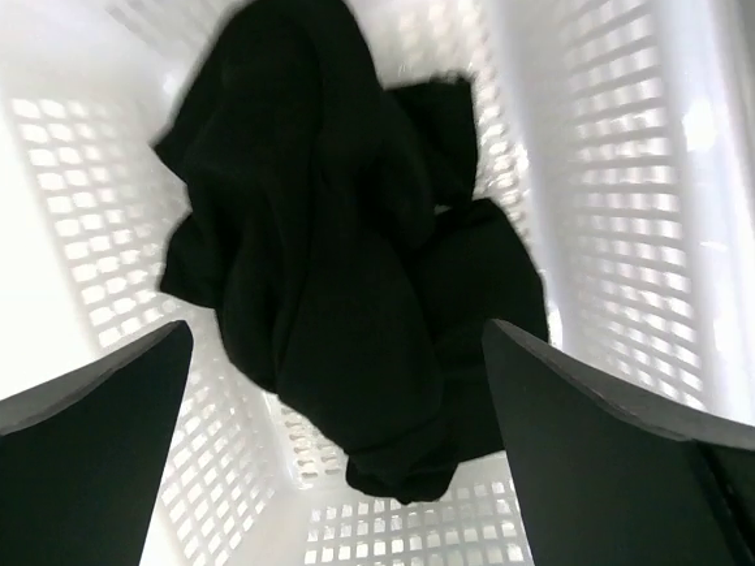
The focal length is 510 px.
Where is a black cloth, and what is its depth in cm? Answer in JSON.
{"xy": [326, 256], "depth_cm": 22.7}
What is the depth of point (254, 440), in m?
0.315
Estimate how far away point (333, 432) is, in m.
0.255
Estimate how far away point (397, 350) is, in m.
0.236
